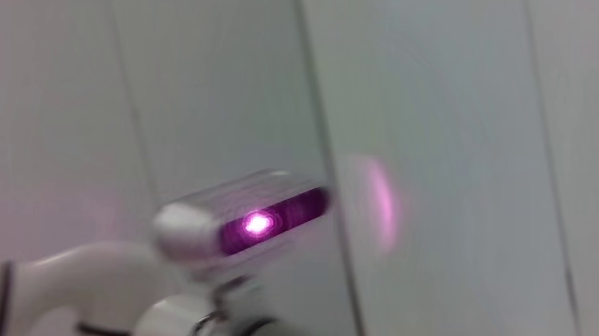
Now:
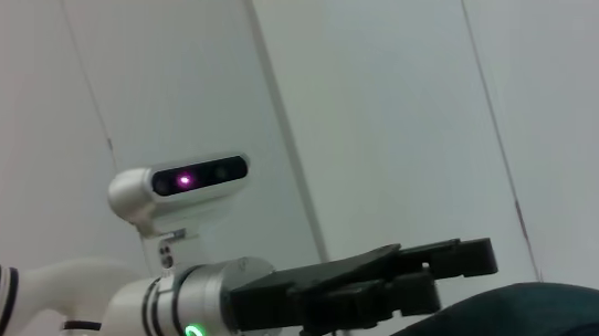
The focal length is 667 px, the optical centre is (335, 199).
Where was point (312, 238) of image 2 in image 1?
[337, 246]
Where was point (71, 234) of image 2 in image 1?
[88, 215]
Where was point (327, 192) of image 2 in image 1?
[358, 204]
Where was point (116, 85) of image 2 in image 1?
[152, 65]
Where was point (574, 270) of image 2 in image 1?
out of view
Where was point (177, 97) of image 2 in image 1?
[213, 84]
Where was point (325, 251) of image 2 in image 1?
[349, 262]
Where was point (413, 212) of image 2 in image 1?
[448, 251]
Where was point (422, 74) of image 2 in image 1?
[478, 108]
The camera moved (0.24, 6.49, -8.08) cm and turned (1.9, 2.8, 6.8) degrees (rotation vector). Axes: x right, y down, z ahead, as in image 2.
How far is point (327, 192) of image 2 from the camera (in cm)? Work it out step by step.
In image 1: (358, 204)
Lens distortion: small
Without the rotation = (358, 204) rotated by (-1.9, -2.8, -6.8) degrees = (327, 225)
Shift in y = 225 - 192 = 33 px
Pixels from centre = 225 - 199 = 26 px
Depth = (focal length × move down - pixels from centre × move ahead) / shift = (667 × 6.49 - 26 × (-8.08)) / 33 = (4328.83 - (-210.08)) / 33 = 4538.91 / 33 = 137.5 cm
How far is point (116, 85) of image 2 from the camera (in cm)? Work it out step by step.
In image 1: (152, 65)
Lens distortion: small
Without the rotation = (152, 65) rotated by (-1.9, -2.8, -6.8) degrees = (104, 111)
Shift in y = 111 - 85 = 26 px
Pixels from centre = 111 - 199 = -88 px
Depth = (focal length × move down - pixels from centre × move ahead) / shift = (667 × 6.49 - (-88) × (-8.08)) / 26 = (4328.83 - 711.04) / 26 = 3617.79 / 26 = 139.1 cm
